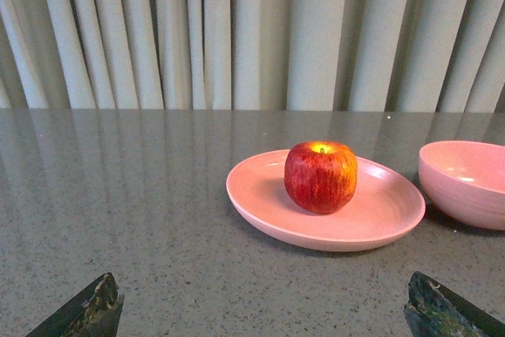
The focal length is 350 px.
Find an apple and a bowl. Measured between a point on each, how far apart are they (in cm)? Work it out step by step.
Apple: at (319, 168), depth ≈ 31.5 cm
Bowl: at (459, 186), depth ≈ 30.3 cm
Offset in the image plane ≈ 12.1 cm
Depth offset = 31.5 - 30.3 = 1.2 cm
Distance = √(offset in the image plane² + depth offset²) = √(12.1² + 1.2²) = 12.2 cm
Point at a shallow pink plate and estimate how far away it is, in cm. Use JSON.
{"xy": [385, 208], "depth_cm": 35.4}
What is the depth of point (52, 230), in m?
0.332
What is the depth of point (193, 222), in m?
0.346
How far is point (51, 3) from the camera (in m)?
0.613
